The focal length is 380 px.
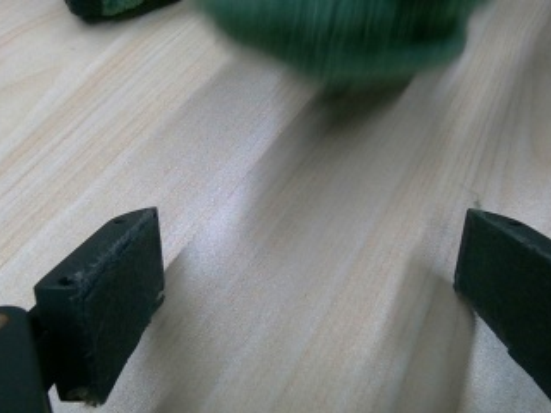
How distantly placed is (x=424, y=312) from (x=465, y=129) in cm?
6.7

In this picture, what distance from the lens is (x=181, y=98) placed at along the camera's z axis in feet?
0.44

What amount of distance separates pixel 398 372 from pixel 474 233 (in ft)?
0.13

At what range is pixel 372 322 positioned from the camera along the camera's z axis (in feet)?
0.32

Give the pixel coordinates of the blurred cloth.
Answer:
(343, 33)

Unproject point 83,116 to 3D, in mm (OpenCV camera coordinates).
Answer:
(-68, -32, 131)

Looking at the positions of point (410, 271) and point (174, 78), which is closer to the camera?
point (410, 271)

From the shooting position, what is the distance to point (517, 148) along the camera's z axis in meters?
0.12

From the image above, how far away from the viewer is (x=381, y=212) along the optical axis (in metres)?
0.11

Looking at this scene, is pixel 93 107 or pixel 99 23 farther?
pixel 99 23

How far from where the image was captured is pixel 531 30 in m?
0.15

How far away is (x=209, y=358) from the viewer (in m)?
0.09

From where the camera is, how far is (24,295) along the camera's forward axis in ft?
0.33

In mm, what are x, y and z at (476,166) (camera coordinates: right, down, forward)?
(66, -13, 122)

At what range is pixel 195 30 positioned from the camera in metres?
0.15

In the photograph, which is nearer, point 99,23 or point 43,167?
point 43,167

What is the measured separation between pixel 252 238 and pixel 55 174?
6.8 centimetres
